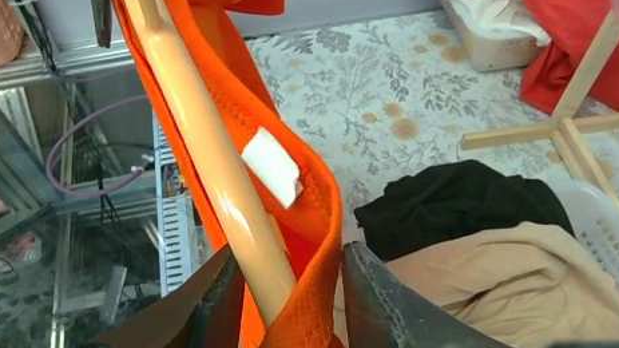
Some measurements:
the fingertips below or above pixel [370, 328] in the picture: above
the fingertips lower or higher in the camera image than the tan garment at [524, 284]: higher
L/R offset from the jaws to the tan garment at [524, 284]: 0.206m to the right
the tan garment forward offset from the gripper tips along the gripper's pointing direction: 0.150m
